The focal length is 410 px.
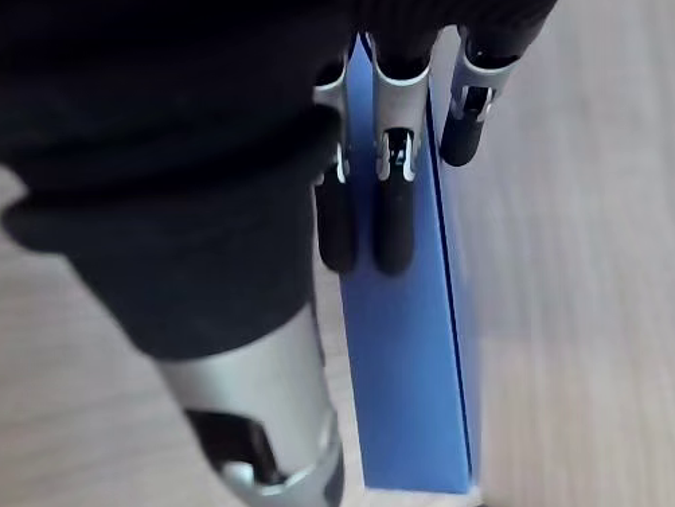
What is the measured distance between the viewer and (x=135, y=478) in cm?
24.0

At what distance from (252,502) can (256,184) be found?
57mm

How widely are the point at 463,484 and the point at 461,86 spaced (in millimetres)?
121

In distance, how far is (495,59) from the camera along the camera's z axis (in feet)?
0.349

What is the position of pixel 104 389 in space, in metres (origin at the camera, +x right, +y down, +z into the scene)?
(-0.133, 0.077, 0.234)

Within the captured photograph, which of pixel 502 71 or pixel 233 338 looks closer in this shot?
pixel 233 338

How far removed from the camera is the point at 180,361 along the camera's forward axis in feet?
0.182

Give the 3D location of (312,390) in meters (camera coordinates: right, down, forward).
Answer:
(-0.004, 0.022, 0.066)

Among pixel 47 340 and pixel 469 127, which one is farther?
pixel 47 340

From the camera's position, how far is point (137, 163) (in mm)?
40

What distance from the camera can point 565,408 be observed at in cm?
25.5

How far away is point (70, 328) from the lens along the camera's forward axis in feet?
0.743

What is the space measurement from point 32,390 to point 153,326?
22.6cm

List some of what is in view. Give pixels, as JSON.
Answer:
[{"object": "blue folder", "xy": [402, 383]}]

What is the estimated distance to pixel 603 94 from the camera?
207 mm

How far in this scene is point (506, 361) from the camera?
0.977ft

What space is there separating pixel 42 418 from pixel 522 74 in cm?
33.7

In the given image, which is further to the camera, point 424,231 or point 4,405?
point 4,405
